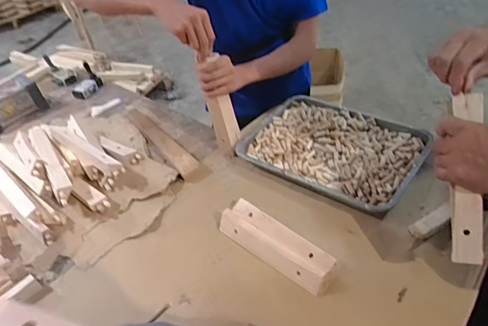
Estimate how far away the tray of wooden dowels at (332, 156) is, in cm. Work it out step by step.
Endpoints: (264, 120), (412, 179)
Actual span ≈ 38.6 cm
Apparent span = √((412 - 264)² + (179 - 120)²) = 159 px
Focal length ≈ 380 px
Depth = focal length · actual span / apparent span = 380 · 38.6 / 159 = 92.3 cm
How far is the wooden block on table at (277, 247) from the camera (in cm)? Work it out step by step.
Endpoints: (222, 211), (330, 282)
Actual span ≈ 25.5 cm
Apparent span = √((330 - 222)² + (282 - 211)²) = 129 px
Depth = focal length · actual span / apparent span = 380 · 25.5 / 129 = 75.1 cm
